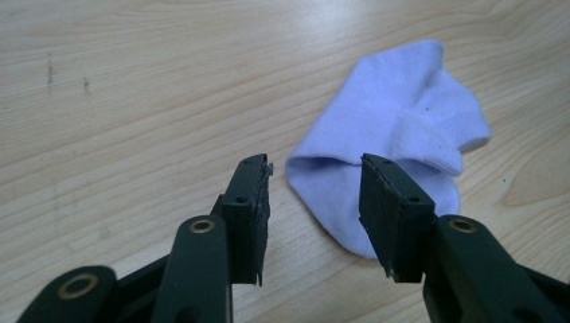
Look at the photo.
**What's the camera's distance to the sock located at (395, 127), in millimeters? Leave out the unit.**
149

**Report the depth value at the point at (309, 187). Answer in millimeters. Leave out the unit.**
145

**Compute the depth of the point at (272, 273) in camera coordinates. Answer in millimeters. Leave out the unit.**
131

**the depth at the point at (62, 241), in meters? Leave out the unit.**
0.14

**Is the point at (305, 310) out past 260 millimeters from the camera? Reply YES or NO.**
NO.

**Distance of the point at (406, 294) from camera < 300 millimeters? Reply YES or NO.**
YES.

